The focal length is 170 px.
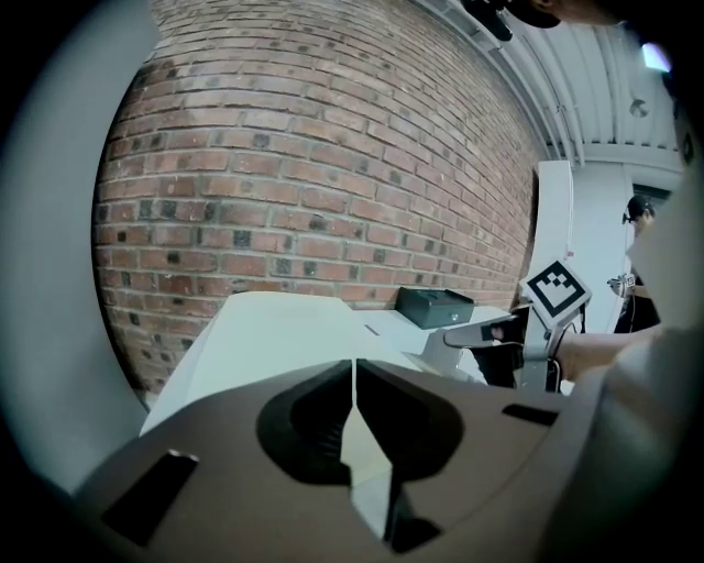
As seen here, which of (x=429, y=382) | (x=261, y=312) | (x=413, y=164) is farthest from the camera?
(x=413, y=164)

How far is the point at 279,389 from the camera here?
0.063m

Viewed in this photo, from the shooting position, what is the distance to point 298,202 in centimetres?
36.5

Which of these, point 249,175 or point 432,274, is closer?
point 249,175

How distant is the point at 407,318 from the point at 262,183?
52.7 cm

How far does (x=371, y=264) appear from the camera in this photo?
0.478 m

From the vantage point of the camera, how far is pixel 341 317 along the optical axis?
28.8 cm

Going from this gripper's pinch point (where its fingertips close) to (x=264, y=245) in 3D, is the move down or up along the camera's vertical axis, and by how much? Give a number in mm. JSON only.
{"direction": "up", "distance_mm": 136}

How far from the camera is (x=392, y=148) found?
0.402 m

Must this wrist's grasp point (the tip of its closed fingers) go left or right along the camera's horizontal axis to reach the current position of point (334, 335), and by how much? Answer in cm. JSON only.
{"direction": "left", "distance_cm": 3.4}

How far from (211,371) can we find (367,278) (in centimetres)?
42.0

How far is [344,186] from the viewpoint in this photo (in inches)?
15.35

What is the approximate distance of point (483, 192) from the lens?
1.944 ft

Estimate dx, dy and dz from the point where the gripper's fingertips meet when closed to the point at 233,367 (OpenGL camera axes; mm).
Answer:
(-122, -30, -18)

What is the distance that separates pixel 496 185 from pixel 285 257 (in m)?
1.019

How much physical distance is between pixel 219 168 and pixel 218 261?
21.4cm

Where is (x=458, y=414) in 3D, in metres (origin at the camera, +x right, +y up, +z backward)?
(0.036, -0.047, -0.043)

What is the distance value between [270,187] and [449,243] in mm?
614

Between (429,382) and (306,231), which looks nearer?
(429,382)

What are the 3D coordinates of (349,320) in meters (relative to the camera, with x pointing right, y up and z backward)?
(-0.007, -0.068, -0.281)

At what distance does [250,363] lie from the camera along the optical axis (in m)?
0.140

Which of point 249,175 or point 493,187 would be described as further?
point 493,187

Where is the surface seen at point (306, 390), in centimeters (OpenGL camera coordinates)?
(-2.1, -4.8, -6.4)

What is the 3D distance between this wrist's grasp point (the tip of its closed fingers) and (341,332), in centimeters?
13.1

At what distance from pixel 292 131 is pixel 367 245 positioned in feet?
1.161

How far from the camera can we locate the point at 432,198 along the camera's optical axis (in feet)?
1.631

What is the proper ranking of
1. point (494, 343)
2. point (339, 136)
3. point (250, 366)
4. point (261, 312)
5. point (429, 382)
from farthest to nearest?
point (339, 136) > point (261, 312) > point (494, 343) > point (250, 366) > point (429, 382)
